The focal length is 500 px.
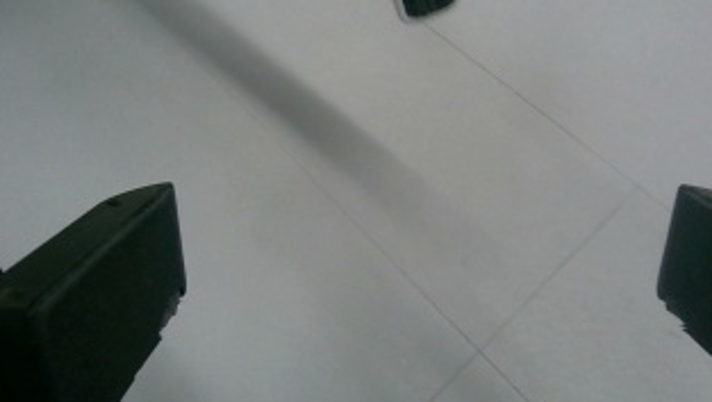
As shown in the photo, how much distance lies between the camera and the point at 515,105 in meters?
0.209

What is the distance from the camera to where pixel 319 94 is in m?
0.216

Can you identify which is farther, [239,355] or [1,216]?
[1,216]

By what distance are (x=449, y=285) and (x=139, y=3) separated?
0.202 meters

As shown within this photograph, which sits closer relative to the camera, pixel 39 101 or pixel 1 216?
pixel 1 216

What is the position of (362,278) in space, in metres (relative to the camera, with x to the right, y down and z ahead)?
(0.003, 0.028, 0.180)

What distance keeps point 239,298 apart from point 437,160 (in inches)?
3.65

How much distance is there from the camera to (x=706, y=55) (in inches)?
8.51

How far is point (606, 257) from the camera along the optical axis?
0.179 metres

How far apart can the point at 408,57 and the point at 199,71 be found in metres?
0.095

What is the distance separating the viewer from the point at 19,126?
0.216 meters

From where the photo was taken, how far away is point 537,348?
0.167 meters

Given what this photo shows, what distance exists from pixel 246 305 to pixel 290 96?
0.092 metres

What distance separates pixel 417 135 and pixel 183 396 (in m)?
0.129

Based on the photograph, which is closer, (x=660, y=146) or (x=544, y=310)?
(x=544, y=310)

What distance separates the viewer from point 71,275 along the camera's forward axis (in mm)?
65

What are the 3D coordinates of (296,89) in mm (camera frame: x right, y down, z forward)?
(-26, -49, 218)

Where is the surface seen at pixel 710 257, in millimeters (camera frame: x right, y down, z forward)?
(57, 9, 78)

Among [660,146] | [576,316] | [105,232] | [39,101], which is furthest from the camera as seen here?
[39,101]

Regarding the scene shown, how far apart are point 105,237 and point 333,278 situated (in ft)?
0.371

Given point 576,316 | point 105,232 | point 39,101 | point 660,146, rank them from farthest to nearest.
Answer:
point 39,101, point 660,146, point 576,316, point 105,232

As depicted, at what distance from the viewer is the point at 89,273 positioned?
68mm

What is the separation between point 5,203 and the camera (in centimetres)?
20.0
